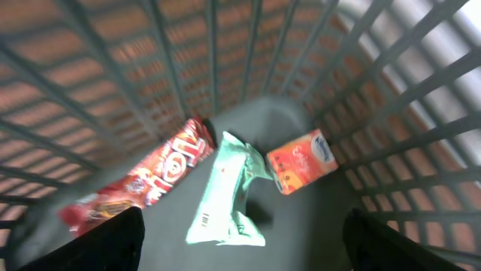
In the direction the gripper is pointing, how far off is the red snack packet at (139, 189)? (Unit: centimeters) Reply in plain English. For the fingertips to be even with the red snack packet at (139, 189), the arm must advance 13.8 centimeters.
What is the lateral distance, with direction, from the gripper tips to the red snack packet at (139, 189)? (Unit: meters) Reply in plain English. The left/right displacement of the red snack packet at (139, 189) relative to the tool tip is 0.110 meters left.
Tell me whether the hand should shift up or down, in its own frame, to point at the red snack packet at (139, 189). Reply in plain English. To aim directly at the red snack packet at (139, 189), the end effector must shift, in its own frame, down.
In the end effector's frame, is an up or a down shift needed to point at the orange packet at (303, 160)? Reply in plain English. In the gripper frame, pointing straight at the orange packet at (303, 160) requires the gripper to move down.
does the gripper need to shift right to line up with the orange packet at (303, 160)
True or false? true
